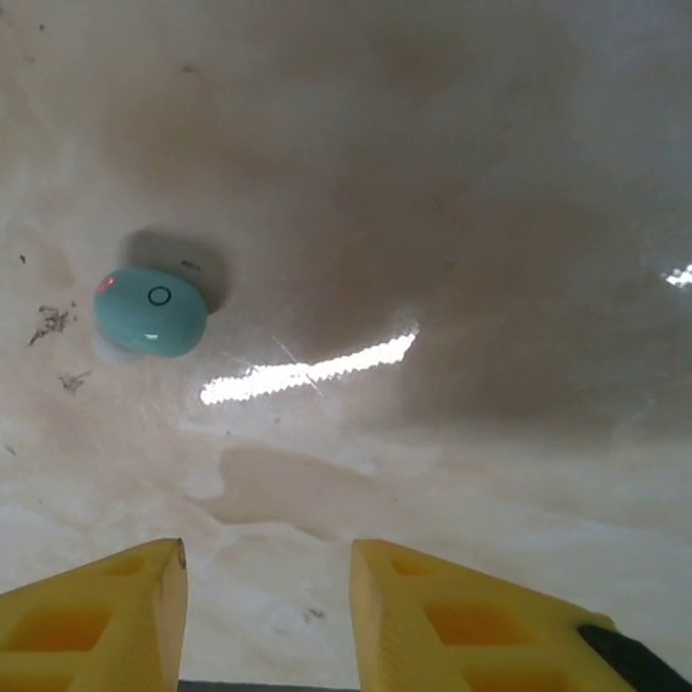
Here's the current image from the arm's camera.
viewer distance to the light blue rounded plastic earbud located at [152, 313] ... 10 centimetres
the light blue rounded plastic earbud located at [152, 313]_width ... 2 centimetres
